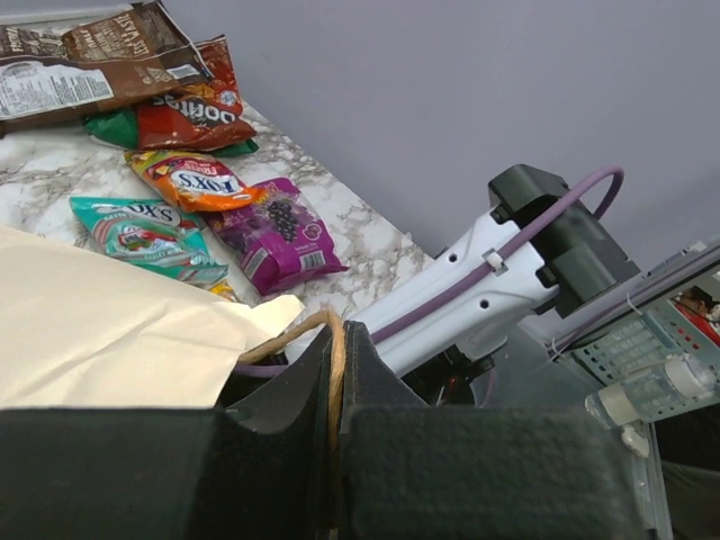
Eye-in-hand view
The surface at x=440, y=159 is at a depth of 30.6 inches.
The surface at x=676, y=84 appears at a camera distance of 23.4 inches.
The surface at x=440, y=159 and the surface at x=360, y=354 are 28.2 inches apart.
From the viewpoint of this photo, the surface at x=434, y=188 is 31.9 inches away.
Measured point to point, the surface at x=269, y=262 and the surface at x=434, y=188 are 15.3 inches apart.
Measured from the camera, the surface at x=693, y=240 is 27.2 inches away.
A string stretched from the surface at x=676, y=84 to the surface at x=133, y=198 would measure 29.0 inches.
